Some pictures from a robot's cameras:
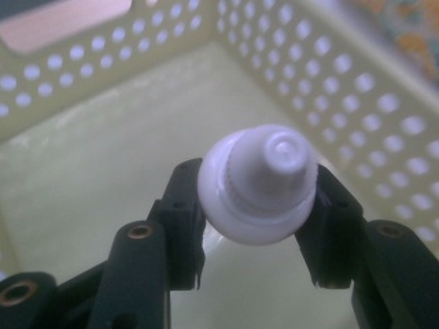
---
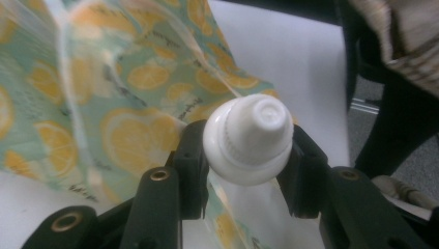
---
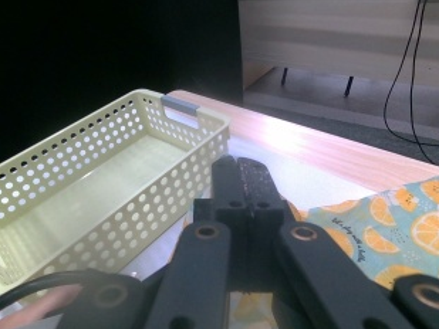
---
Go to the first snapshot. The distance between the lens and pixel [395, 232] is 6.7 cm.
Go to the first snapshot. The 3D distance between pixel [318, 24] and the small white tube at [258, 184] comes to 12.2 cm.
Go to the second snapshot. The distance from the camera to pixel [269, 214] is 18.6 cm.
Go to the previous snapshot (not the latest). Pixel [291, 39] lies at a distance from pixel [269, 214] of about 22.2 cm.
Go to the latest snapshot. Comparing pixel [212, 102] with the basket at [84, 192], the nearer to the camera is the basket at [84, 192].
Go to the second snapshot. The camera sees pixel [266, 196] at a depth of 19.4 cm.
